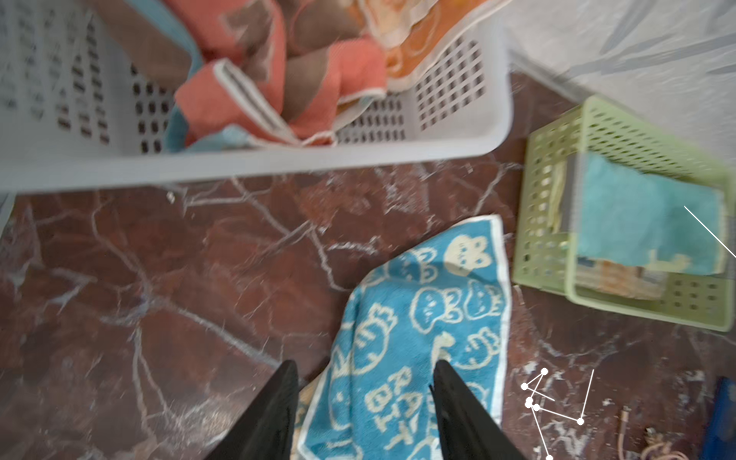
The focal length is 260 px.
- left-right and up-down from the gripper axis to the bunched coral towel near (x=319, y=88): 0.038 meters to the left; 0.089 meters up
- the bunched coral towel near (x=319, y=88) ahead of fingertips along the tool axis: 0.189 meters
